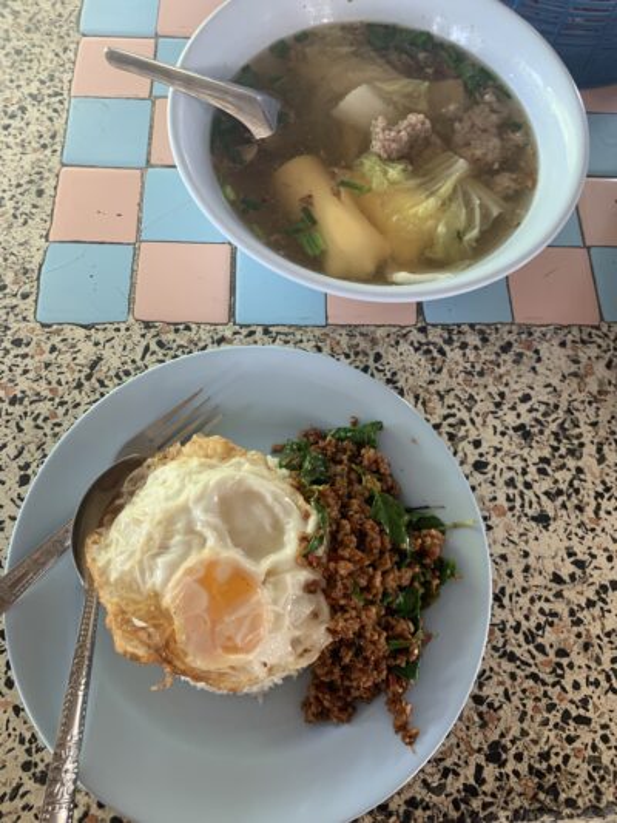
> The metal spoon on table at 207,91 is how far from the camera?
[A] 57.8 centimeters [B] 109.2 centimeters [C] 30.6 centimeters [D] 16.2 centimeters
[A] 57.8 centimeters
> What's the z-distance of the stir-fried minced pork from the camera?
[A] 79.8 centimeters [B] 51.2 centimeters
[B] 51.2 centimeters
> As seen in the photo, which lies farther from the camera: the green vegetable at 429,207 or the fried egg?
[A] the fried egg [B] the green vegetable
[B] the green vegetable
